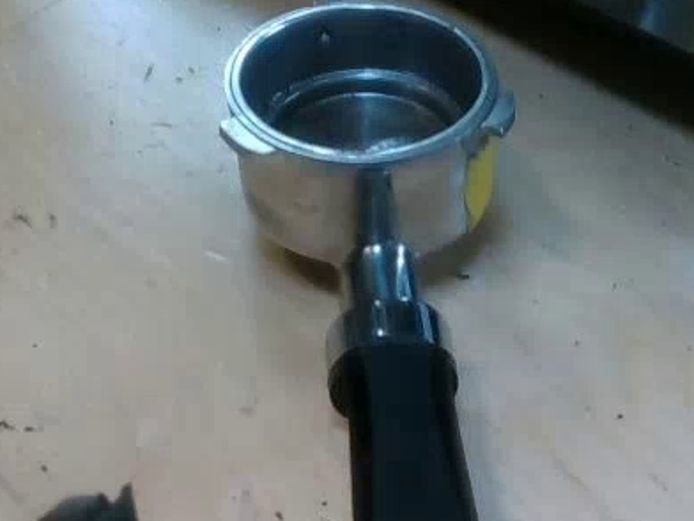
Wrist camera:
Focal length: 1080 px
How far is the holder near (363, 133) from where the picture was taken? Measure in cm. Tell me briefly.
25.9 centimeters, roughly.
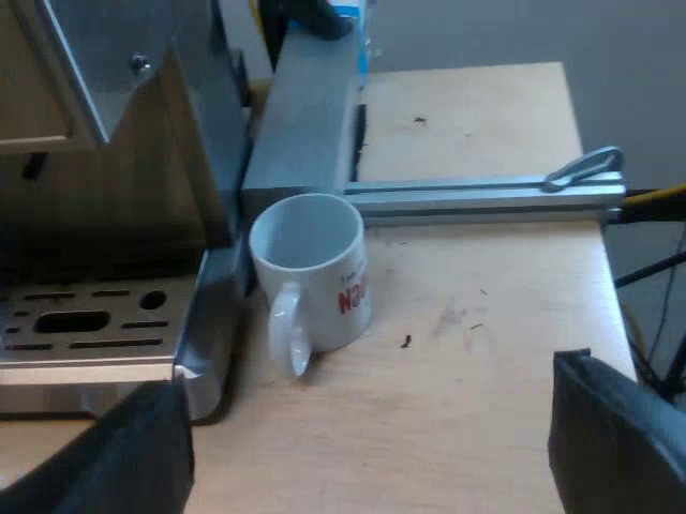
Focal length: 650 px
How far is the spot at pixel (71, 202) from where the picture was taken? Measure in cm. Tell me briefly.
50.3 centimeters, roughly.
